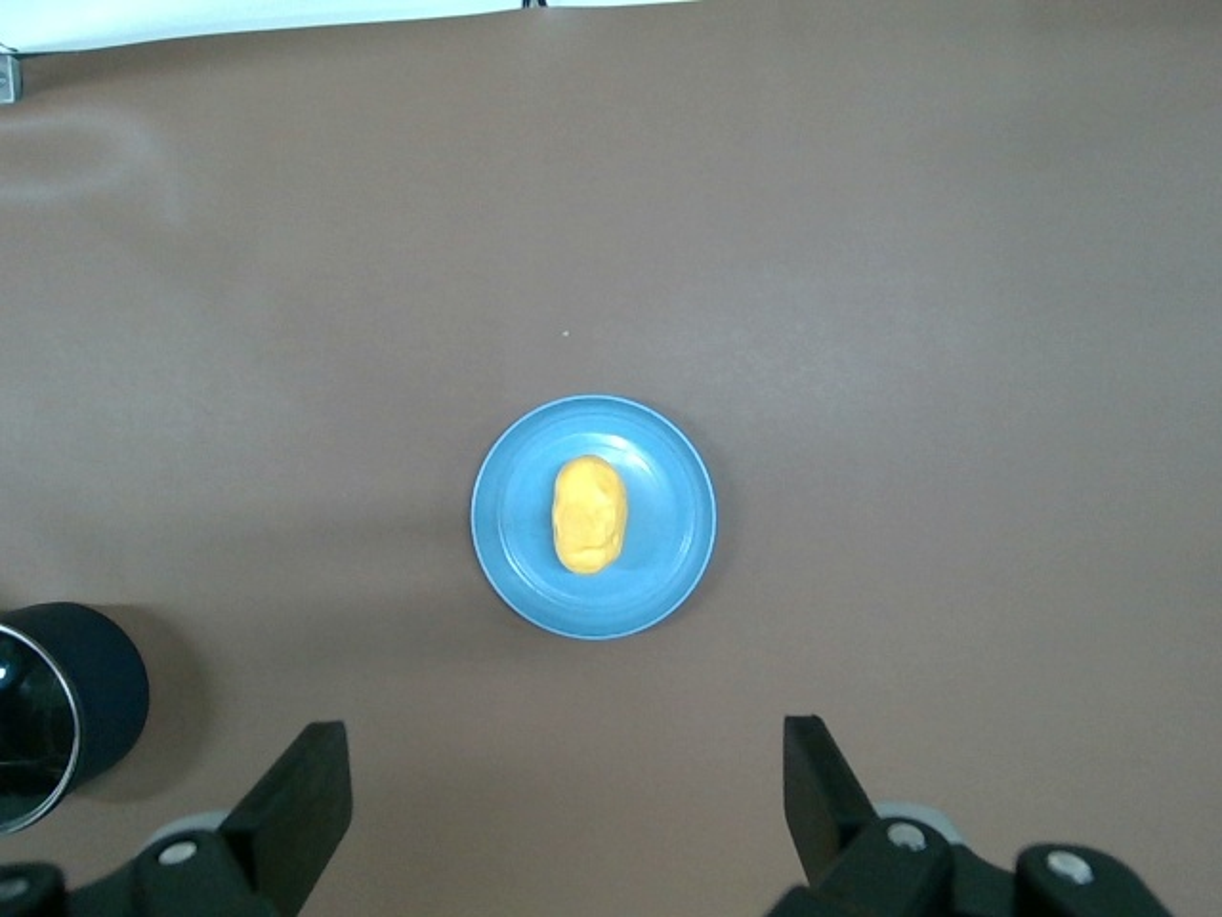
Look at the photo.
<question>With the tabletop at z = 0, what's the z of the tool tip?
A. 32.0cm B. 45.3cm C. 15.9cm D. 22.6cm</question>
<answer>B.</answer>
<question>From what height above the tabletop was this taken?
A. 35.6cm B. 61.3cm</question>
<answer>B.</answer>
